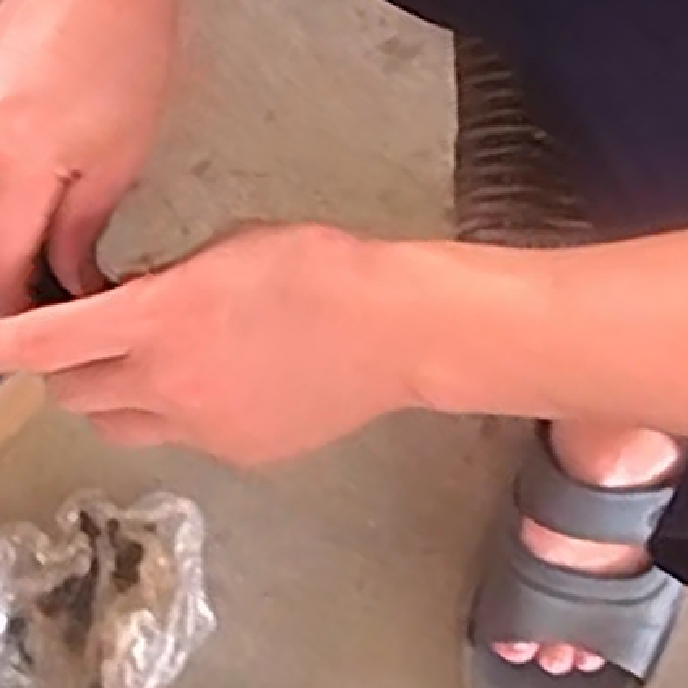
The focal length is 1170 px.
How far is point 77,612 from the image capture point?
70.9 centimetres

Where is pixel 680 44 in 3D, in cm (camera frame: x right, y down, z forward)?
(12.7, -11.3, 44.4)

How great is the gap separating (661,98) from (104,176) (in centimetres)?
21.3

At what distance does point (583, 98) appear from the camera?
0.462 m

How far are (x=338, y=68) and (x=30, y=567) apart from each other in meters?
0.371

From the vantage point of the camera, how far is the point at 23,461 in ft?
2.345

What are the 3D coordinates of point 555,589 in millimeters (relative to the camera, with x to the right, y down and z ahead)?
(116, 134, 682)

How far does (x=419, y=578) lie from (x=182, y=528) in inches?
5.66

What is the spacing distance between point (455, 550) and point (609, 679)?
10.7cm

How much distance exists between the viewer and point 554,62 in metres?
0.467

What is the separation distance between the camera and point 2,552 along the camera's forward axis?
68.3 centimetres

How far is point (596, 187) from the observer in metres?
0.460

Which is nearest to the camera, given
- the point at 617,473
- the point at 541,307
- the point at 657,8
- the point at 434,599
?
the point at 541,307

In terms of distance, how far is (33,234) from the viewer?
415mm

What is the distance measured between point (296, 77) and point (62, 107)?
0.386 metres

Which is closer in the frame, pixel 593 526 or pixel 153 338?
pixel 153 338

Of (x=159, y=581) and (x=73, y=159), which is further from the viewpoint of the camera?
(x=159, y=581)

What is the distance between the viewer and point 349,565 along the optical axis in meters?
0.721

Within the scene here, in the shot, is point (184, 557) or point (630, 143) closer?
point (630, 143)

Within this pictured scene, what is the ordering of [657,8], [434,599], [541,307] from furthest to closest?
[434,599] > [657,8] > [541,307]

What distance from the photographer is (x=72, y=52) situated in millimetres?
403

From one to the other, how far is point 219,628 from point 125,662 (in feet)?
0.190

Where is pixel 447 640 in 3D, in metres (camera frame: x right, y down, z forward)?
(0.058, 0.170, 0.715)
